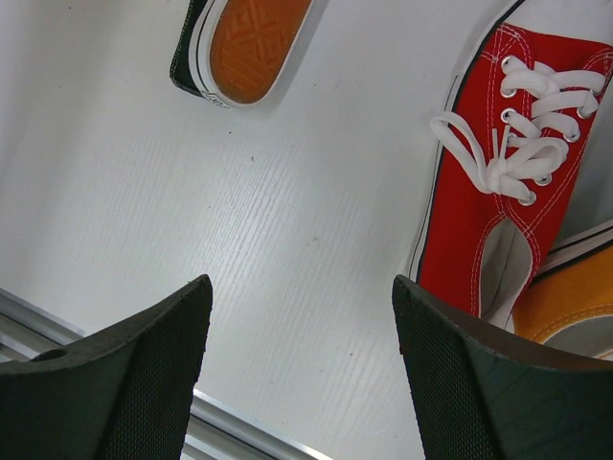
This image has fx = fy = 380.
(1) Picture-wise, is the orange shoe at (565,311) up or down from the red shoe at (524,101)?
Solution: down
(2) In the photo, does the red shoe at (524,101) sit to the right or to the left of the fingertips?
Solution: right
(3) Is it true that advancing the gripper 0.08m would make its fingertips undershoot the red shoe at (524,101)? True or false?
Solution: true
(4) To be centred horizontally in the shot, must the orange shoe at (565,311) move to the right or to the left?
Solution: left
